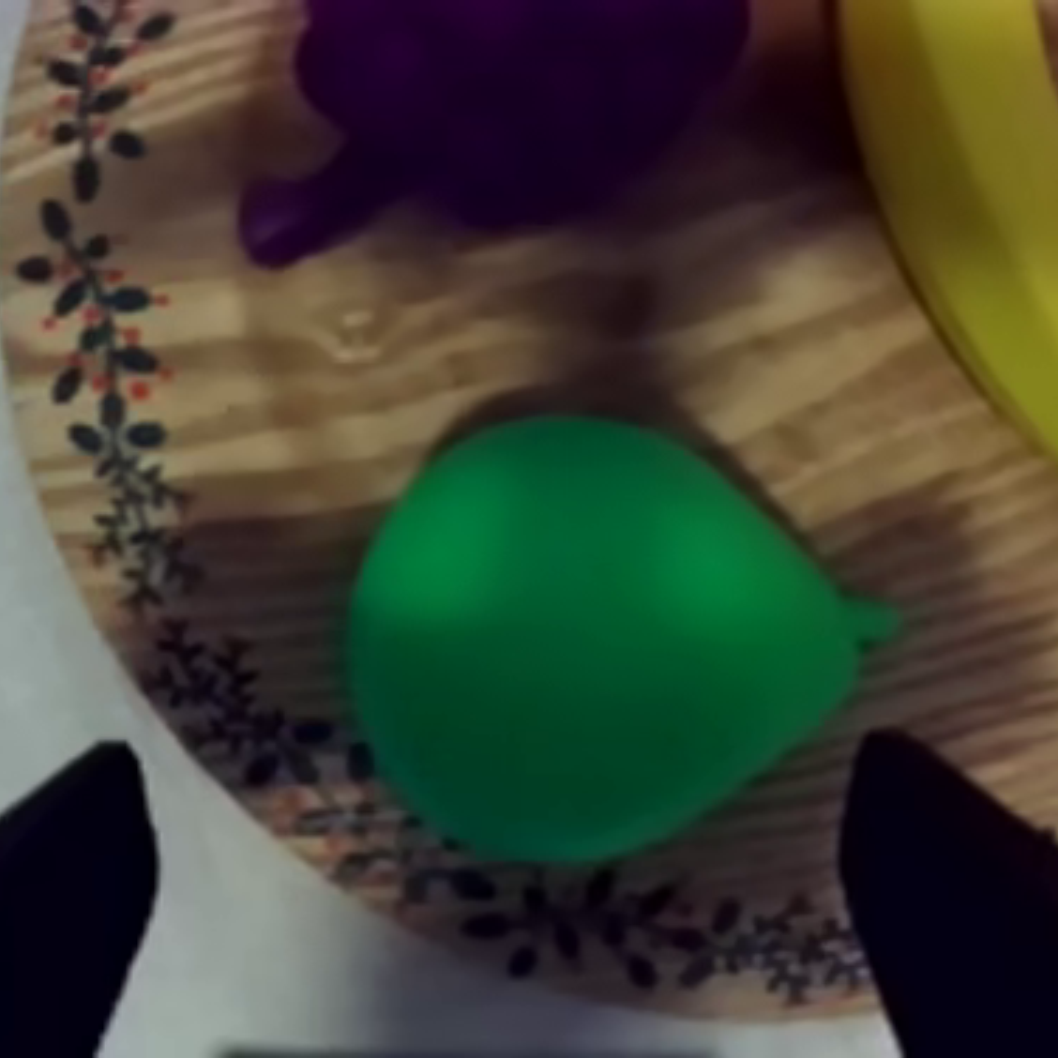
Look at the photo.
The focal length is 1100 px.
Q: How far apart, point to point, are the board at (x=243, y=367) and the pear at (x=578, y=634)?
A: About 82 mm
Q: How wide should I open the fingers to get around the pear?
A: About 63 mm
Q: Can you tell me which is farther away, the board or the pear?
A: The board
